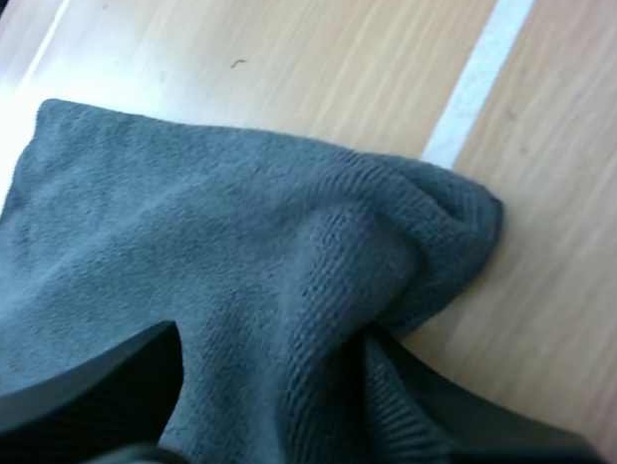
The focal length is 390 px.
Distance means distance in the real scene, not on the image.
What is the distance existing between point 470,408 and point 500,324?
1.76 inches

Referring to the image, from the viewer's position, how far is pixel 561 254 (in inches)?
4.01

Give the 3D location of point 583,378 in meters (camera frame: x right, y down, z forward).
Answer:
(0.068, 0.036, 0.093)

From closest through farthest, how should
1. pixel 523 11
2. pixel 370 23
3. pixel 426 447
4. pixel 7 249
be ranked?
pixel 426 447
pixel 523 11
pixel 370 23
pixel 7 249

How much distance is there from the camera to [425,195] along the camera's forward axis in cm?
11.1

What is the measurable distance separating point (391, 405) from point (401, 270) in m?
0.04

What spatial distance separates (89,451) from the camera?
0.257 feet

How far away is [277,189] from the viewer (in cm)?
14.0

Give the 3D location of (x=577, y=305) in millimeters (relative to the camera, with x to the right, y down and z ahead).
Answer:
(69, 19, 97)

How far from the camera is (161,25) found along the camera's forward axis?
266mm

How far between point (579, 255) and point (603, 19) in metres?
0.07

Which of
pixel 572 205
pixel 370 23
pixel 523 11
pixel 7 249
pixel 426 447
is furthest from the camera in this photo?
pixel 7 249

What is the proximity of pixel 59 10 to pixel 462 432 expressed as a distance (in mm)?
513

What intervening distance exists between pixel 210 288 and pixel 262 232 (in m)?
0.03

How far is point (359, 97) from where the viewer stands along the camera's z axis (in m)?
0.15

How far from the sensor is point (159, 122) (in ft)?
0.68

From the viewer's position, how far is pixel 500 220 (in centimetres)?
11.1

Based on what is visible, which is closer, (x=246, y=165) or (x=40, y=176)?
(x=246, y=165)

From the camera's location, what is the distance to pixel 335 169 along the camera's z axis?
12.3 centimetres

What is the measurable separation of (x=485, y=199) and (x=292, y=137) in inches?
3.03

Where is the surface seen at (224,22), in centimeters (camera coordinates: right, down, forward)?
(-4.9, -12.1, 22.3)

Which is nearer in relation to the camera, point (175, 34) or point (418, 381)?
point (418, 381)
